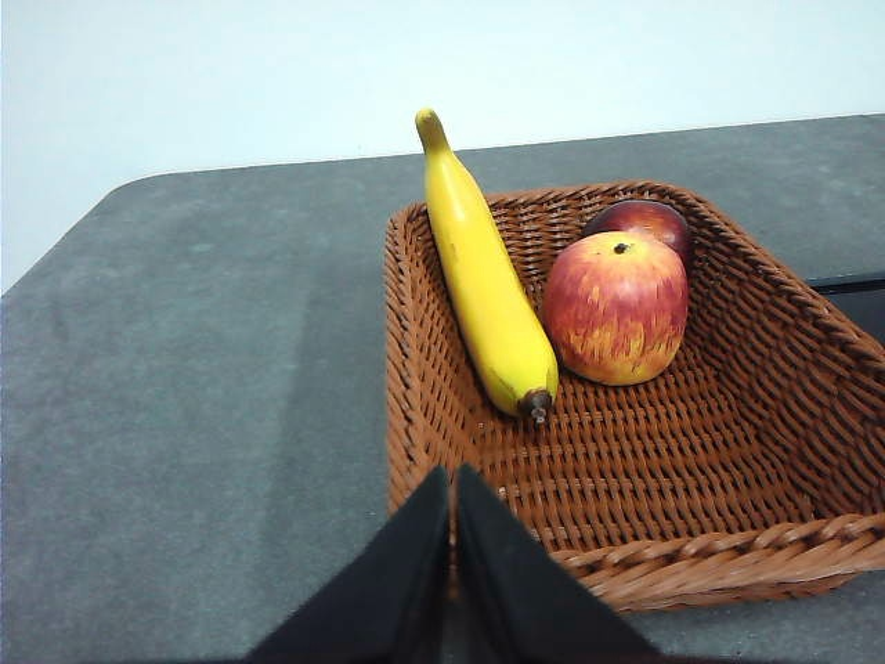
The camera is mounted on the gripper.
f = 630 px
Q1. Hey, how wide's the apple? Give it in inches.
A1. 2.7

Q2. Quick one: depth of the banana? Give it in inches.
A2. 12.8

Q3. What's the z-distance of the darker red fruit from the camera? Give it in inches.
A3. 13.6

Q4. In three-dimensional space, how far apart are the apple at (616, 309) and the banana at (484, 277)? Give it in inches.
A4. 2.8

